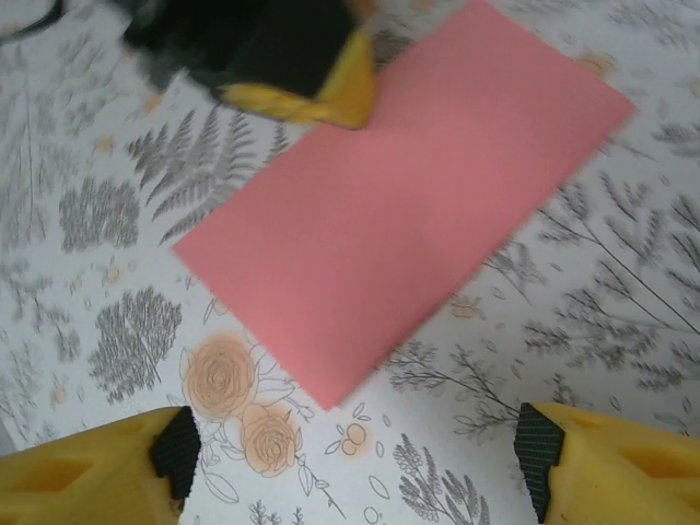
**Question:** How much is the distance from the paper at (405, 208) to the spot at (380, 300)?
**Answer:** Roughly 1.8in.

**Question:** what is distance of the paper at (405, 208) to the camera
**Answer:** Roughly 8.3in.

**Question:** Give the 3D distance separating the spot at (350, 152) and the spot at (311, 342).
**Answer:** Roughly 4.0in.

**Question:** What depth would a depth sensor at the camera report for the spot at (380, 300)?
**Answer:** Roughly 7.9in.

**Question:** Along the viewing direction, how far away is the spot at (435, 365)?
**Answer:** Roughly 7.4in.

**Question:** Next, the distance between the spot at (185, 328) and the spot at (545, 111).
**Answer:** Roughly 8.4in.

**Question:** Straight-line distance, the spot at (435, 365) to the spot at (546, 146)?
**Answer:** Roughly 4.6in.

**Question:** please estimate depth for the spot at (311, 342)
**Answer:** Roughly 8.1in.

